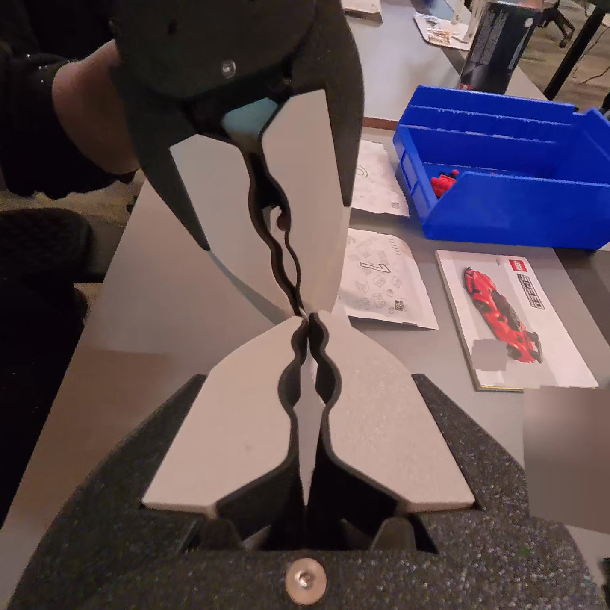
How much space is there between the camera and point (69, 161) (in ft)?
0.898

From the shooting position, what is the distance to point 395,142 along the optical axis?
553mm

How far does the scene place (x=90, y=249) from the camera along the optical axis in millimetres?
435

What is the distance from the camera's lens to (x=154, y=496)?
62mm

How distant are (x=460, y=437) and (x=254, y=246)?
103 mm

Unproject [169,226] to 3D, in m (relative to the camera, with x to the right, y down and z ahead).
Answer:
(-0.161, -0.090, 0.428)

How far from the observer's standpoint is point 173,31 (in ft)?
0.444

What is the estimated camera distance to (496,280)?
0.430 metres

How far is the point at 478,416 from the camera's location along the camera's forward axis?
313 mm

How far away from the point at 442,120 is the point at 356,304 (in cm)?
36.7

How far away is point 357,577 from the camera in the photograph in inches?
1.79

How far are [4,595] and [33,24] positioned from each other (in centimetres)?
102.9

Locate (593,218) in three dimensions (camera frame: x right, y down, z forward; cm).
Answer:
(36.9, -10.7, 44.7)

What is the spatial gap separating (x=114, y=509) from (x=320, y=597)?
40 millimetres

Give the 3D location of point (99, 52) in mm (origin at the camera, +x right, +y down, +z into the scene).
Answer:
(-120, -147, 225)

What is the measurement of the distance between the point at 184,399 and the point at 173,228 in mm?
379

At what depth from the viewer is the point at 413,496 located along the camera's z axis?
0.199ft

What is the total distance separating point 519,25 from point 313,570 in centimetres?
85.1
